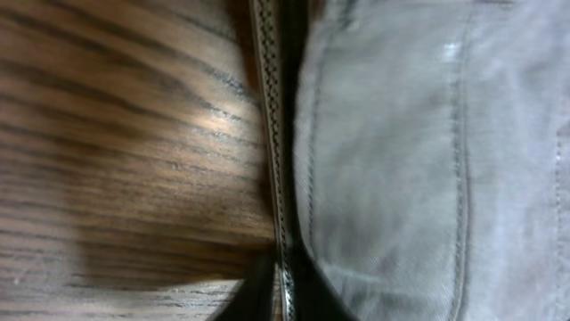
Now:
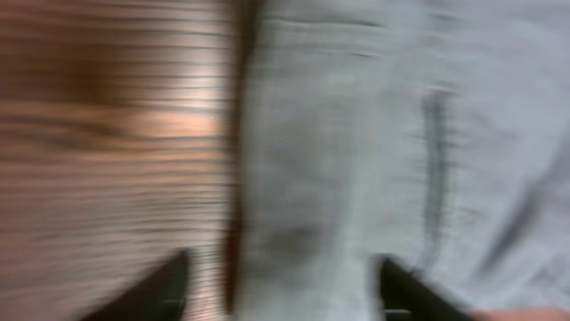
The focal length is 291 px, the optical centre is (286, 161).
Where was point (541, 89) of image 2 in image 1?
out of view
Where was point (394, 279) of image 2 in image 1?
on the gripper
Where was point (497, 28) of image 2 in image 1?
out of view
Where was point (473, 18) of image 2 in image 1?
out of view
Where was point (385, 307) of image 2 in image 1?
on the gripper
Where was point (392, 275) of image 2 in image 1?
on the gripper
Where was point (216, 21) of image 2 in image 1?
out of view
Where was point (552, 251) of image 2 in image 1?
out of view
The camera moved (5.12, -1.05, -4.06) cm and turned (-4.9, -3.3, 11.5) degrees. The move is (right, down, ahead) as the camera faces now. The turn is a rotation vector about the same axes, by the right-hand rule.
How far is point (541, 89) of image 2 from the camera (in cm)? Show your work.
Match in image 1: out of view, so can't triangulate
Depth: about 20.1 cm
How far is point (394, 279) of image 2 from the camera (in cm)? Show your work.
Match in image 1: it moves with the camera, so can't triangulate
Depth: about 8.2 cm
